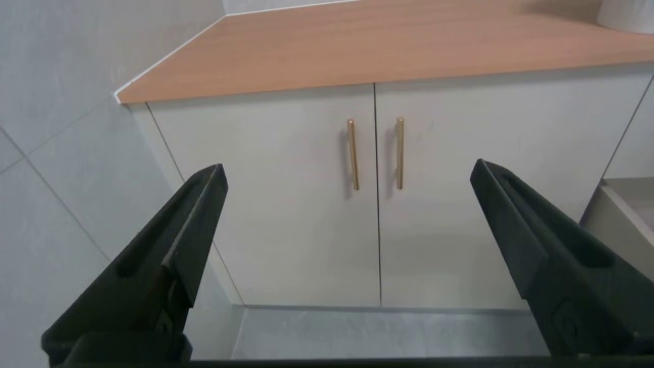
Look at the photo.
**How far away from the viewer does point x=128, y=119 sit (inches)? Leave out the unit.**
23.4

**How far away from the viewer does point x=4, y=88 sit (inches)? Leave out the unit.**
15.6

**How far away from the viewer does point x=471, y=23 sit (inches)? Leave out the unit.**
26.6

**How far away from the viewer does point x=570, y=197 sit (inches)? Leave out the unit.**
25.5

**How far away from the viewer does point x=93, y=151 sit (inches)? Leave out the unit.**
20.5

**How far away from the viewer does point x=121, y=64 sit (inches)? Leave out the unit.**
22.9

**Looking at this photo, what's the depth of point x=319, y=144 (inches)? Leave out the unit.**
24.1

